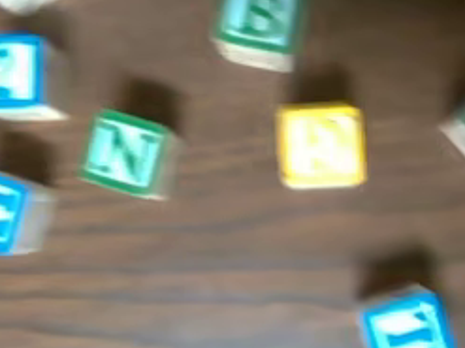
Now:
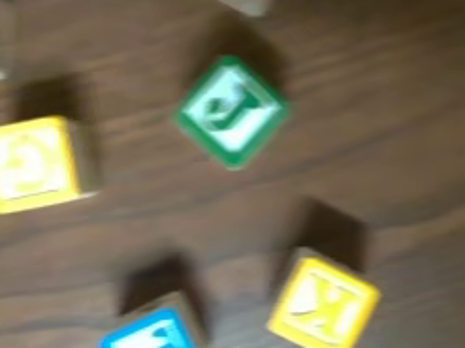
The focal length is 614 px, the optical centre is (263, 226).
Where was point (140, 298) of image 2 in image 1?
[379, 285]
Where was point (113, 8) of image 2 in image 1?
[395, 22]
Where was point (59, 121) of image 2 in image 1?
[355, 111]
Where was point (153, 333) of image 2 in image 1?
[414, 315]
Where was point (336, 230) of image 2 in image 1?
out of view
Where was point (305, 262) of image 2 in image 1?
out of view
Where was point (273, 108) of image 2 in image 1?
out of view
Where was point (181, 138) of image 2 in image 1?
[440, 144]
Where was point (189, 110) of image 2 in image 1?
out of view
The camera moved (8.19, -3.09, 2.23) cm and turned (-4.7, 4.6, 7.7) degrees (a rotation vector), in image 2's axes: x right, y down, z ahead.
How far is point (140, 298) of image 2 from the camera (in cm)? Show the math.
Same point in image 1: (379, 285)
Lens distortion: small
With the camera's turn undone = (379, 285) rotated by (4.7, -4.6, -7.7) degrees = (332, 222)
Disparity in x = 332 - 140 = 192 px
Pixels from centre = 332 - 263 = 69 px
Depth = (focal length × move right - pixels from centre × move ahead) / disparity = (614 × 8.19 - 69 × 2.23) / 192 = (5028.66 - 153.87) / 192 = 4874.79 / 192 = 25.4 cm
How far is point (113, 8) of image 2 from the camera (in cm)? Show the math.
Same point in image 1: (395, 22)
Lens distortion: small
With the camera's turn undone = (395, 22) rotated by (4.7, -4.6, -7.7) degrees = (315, -46)
Disparity in x = 315 - 113 = 202 px
Pixels from centre = 315 - 263 = 52 px
Depth = (focal length × move right - pixels from centre × move ahead) / disparity = (614 × 8.19 - 52 × 2.23) / 202 = (5028.66 - 115.96) / 202 = 4912.7 / 202 = 24.3 cm
